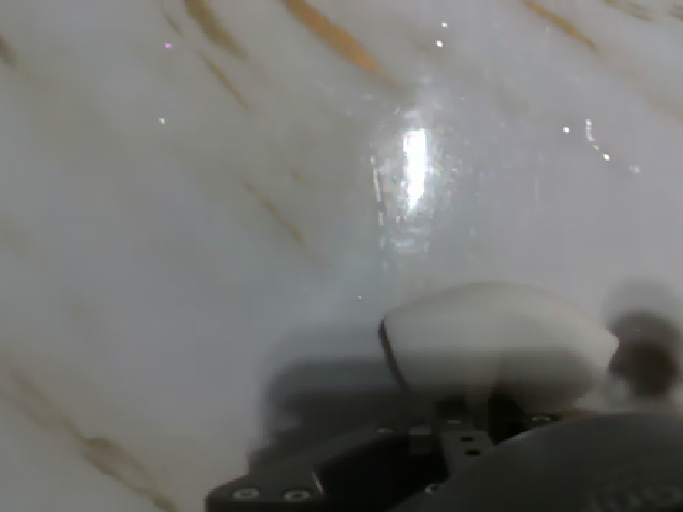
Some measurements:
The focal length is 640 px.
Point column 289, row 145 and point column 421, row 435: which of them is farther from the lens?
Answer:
point column 289, row 145
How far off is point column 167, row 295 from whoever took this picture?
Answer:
approximately 218 millimeters
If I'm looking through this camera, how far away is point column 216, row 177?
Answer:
approximately 219 millimeters
